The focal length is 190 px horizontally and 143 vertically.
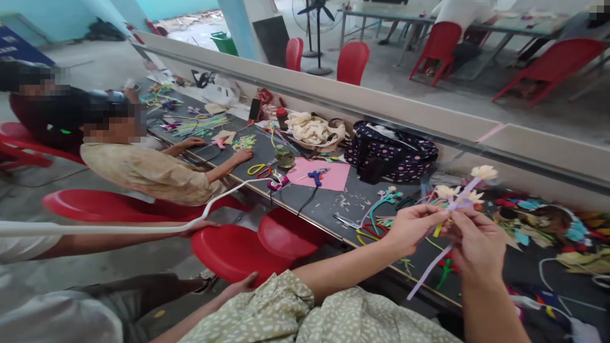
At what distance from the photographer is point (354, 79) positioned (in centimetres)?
190.4

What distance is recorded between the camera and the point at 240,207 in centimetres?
161.3

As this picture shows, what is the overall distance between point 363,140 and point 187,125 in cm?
110.3

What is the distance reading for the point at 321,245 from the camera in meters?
1.069

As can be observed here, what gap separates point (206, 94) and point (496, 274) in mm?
1683

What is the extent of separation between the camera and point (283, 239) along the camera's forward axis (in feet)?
3.356

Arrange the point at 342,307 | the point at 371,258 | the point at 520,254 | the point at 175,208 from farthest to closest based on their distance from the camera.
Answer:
the point at 175,208 → the point at 520,254 → the point at 371,258 → the point at 342,307

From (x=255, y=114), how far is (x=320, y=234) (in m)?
1.057

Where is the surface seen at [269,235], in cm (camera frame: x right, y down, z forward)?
(-18.8, 45.9, 103.1)

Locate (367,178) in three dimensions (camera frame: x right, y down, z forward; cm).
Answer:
(30.2, 4.8, 89.4)

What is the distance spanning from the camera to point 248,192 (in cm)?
165.0

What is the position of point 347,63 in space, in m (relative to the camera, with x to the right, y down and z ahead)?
(0.420, -1.387, 1.901)

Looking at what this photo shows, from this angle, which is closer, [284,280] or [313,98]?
[284,280]

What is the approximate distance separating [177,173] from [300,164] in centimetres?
54.9

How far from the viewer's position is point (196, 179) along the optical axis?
35.89 inches

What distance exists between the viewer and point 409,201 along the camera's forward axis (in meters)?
0.802

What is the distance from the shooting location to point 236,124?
4.314ft

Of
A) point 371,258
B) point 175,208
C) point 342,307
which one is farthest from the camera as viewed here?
point 175,208

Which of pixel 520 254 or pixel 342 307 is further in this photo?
pixel 520 254

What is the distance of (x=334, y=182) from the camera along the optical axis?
90.7 cm

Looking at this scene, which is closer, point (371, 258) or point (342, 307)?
point (342, 307)

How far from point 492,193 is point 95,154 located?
164.4 cm

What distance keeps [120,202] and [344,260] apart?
124.2 centimetres
